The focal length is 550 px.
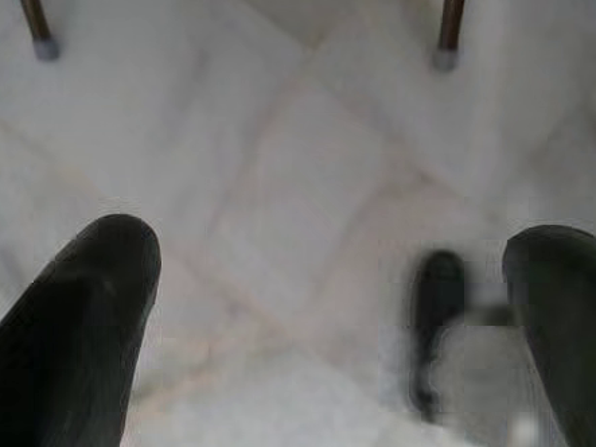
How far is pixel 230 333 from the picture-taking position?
0.643 meters

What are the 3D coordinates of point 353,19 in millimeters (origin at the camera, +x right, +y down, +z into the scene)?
(65, -241, 635)

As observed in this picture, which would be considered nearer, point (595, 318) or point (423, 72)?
point (595, 318)

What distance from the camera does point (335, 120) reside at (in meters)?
0.629

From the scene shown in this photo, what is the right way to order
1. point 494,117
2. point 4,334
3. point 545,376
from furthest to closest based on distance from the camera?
point 494,117
point 545,376
point 4,334

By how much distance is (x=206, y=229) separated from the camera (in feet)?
2.107

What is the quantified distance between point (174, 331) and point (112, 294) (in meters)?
0.595

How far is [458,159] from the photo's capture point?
0.622 m

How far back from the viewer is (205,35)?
64.8cm

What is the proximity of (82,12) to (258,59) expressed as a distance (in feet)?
0.744

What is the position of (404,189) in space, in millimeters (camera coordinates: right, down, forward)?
(122, -40, 626)

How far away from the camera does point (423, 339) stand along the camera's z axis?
1.986 ft

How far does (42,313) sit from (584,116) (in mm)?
669

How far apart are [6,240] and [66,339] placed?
0.679 metres

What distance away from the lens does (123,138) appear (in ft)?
2.120

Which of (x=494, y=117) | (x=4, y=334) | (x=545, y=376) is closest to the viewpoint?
(x=4, y=334)

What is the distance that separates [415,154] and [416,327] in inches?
7.80

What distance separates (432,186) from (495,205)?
7.5cm

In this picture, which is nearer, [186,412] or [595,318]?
[595,318]

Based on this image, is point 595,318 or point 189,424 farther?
point 189,424

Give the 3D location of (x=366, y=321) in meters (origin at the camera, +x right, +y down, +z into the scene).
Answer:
(0.079, 0.113, 0.630)

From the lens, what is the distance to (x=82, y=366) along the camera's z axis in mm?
67

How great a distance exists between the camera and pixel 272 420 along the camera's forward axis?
0.642 m
